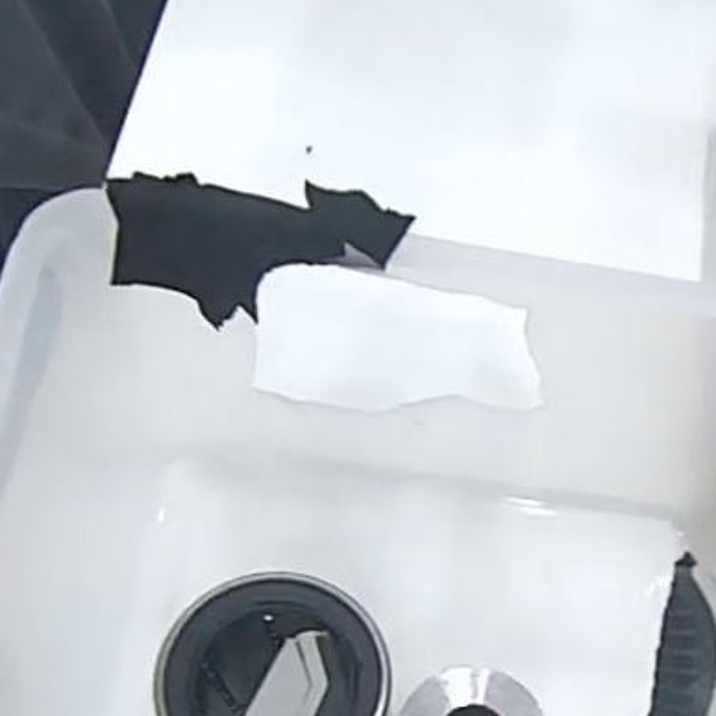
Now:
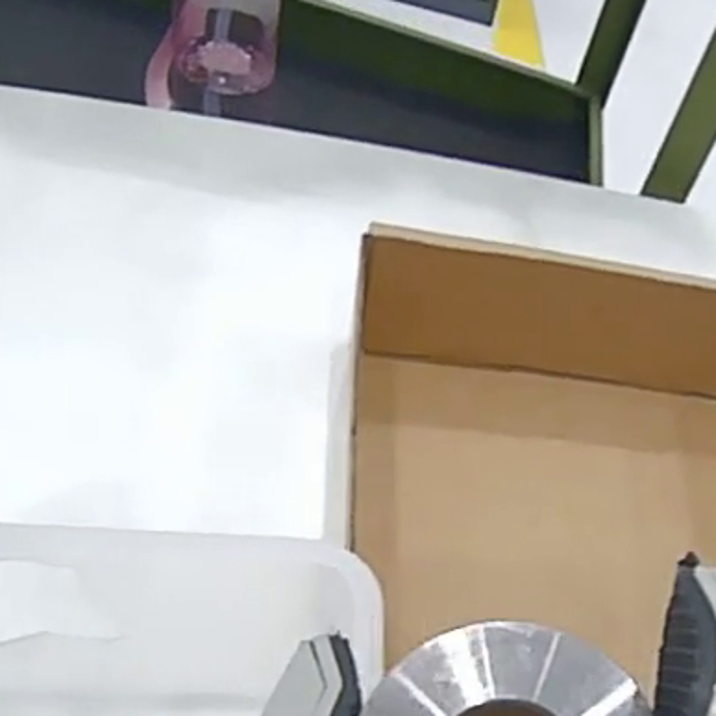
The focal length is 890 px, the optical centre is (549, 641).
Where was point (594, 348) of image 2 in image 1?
out of view
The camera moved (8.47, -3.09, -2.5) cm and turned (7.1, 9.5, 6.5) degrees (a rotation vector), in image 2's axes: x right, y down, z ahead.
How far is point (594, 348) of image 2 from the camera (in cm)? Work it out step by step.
Same point in image 1: out of view, so can't triangulate
Depth ~ 42.8 cm
